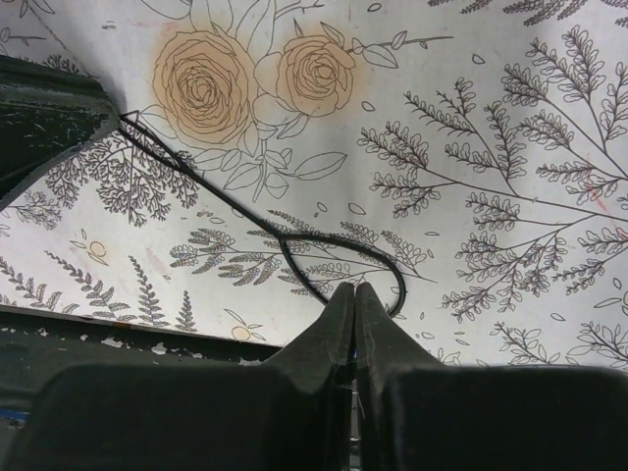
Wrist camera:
Query: Tell which is farther away: point (456, 428) or point (557, 29).
1: point (557, 29)
2: point (456, 428)
Result: 1
Query: Tell which is farther away: point (397, 101) or point (29, 357).
1: point (397, 101)
2: point (29, 357)
Result: 2
Query: Tell which is farther away: point (5, 310) or point (442, 230).
1: point (442, 230)
2: point (5, 310)
Result: 2
Query: Let me check the distance from point (456, 428) to point (442, 230).
1: 27.6 cm
2: 12.8 cm
3: 59.6 cm
Result: 2
